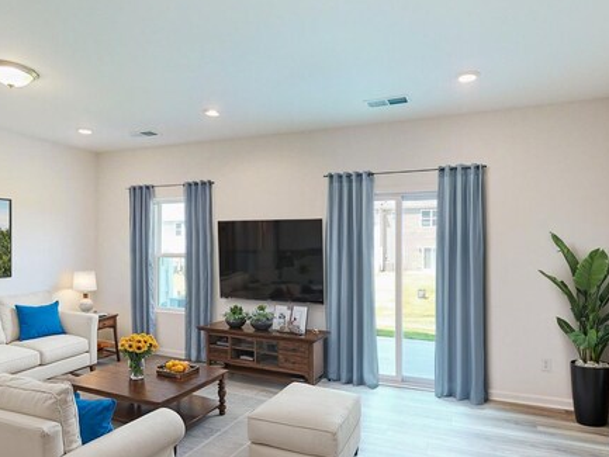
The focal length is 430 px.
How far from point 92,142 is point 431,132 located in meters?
4.18

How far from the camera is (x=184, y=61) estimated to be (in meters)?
3.10

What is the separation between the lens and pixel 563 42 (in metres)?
2.71

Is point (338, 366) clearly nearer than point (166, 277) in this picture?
Yes

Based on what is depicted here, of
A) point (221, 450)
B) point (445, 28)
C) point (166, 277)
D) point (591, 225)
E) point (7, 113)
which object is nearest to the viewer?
point (445, 28)

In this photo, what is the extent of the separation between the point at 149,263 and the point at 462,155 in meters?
4.11

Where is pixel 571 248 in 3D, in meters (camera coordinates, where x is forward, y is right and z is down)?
(3.74, 2.41, 0.18)

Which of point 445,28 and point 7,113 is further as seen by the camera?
point 7,113

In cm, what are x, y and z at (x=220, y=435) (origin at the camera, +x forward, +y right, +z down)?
(333, -66, 163)

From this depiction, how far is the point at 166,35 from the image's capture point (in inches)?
107

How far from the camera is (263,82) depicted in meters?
3.45

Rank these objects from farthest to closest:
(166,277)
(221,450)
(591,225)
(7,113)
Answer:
1. (166,277)
2. (7,113)
3. (591,225)
4. (221,450)

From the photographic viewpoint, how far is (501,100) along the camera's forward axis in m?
3.76

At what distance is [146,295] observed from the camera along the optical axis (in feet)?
18.8

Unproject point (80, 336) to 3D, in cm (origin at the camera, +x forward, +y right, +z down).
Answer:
(494, -254, 124)

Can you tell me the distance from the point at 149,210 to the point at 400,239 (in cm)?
335

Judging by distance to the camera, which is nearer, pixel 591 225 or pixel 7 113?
pixel 591 225

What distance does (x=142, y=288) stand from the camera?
5759mm

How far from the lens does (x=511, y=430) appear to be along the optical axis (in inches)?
131

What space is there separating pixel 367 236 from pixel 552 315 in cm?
188

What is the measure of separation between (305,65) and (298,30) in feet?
1.66

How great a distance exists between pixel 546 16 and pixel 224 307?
171 inches

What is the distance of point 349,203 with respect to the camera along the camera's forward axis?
4.58m
